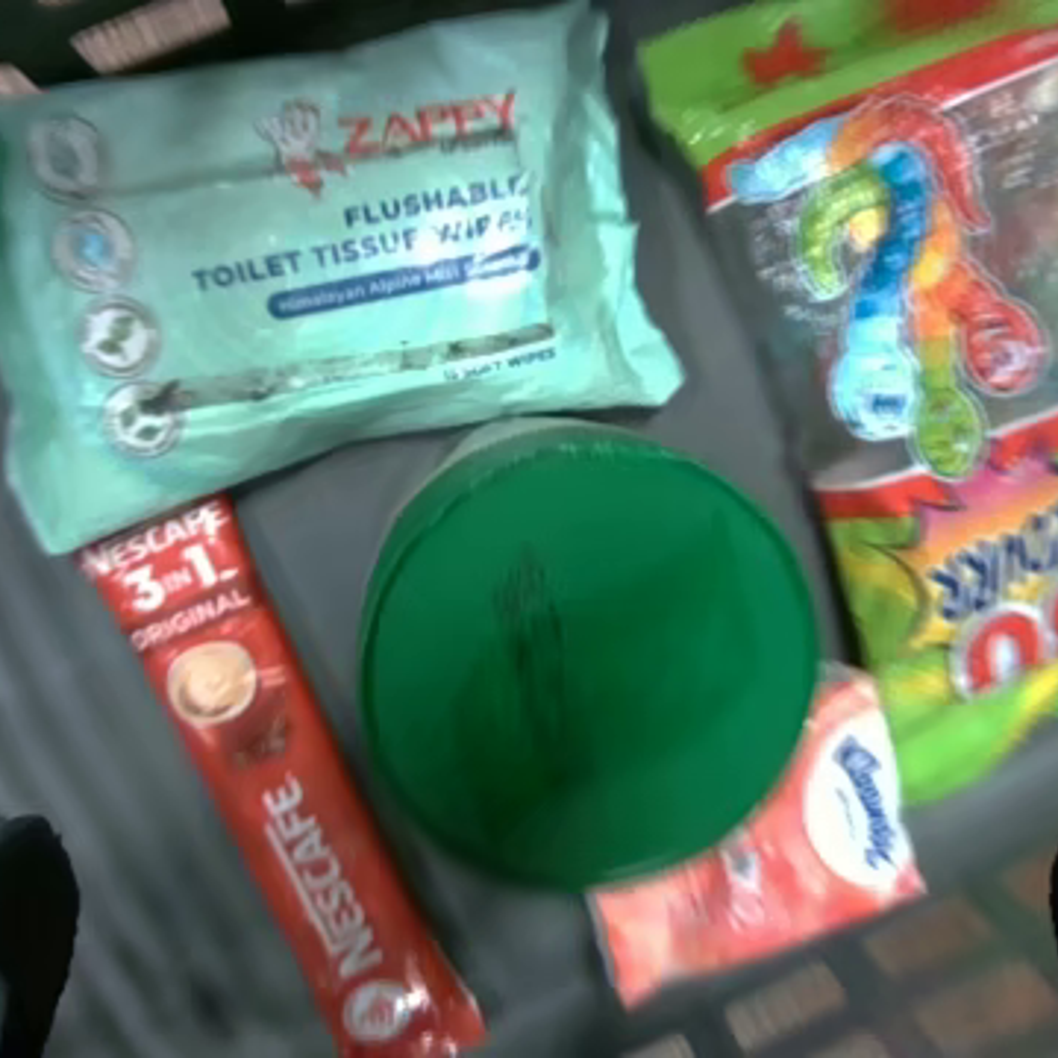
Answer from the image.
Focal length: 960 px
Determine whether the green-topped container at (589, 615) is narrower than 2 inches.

No

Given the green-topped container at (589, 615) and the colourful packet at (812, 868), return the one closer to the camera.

green-topped container

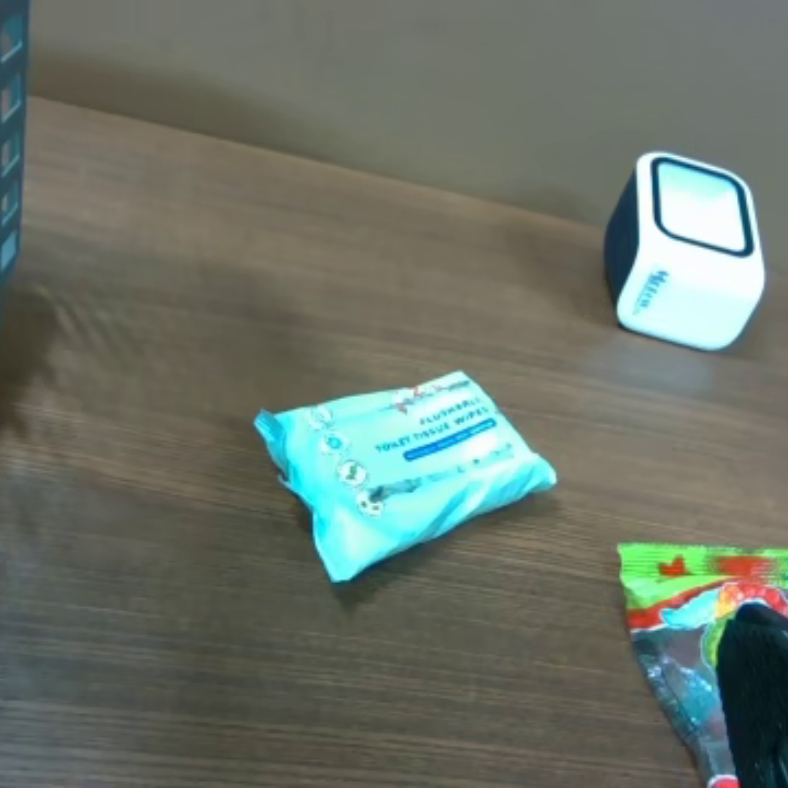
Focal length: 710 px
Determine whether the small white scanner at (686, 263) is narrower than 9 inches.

Yes

